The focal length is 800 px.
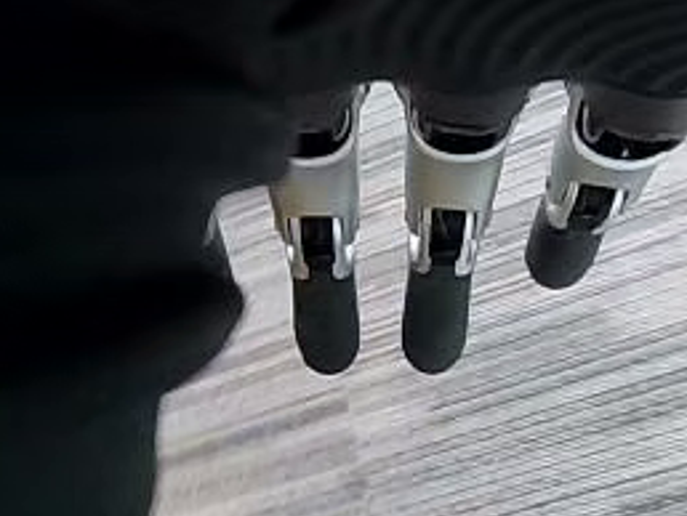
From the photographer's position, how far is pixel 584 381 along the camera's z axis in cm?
55.3

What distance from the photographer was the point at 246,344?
0.662 meters

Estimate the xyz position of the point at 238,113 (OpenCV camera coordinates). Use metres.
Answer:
(-0.007, -0.009, 0.055)

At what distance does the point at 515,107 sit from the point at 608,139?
0.050 feet

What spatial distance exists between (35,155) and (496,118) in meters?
0.083

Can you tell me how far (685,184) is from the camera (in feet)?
1.918

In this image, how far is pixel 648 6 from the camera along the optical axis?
0.076 metres

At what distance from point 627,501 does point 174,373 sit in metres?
0.518

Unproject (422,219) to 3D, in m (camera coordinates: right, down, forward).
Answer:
(0.014, -0.007, 0.147)

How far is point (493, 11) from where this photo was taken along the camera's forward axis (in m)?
0.073

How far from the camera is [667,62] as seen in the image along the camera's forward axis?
8.8cm

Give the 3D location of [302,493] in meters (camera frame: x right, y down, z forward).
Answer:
(-0.032, 0.178, 0.593)

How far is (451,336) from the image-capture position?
179 mm

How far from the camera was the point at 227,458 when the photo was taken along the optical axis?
0.627 meters

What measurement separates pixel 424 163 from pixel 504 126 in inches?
0.57

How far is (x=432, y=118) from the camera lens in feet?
0.399

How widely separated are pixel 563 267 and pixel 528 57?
0.099 m

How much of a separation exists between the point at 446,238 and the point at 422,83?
6.8 cm
